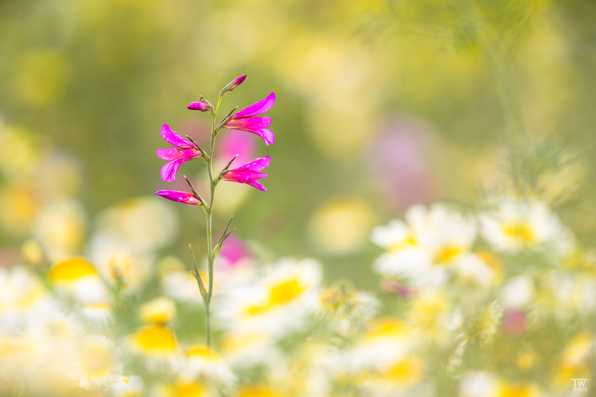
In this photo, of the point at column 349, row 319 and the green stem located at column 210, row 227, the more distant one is the point at column 349, row 319.
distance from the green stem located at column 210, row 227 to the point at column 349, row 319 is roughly 235 millimeters
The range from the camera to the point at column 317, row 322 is 572 millimeters.
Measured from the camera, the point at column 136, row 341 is 564 millimeters away.
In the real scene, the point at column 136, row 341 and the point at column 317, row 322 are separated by 193 millimeters, point to point.
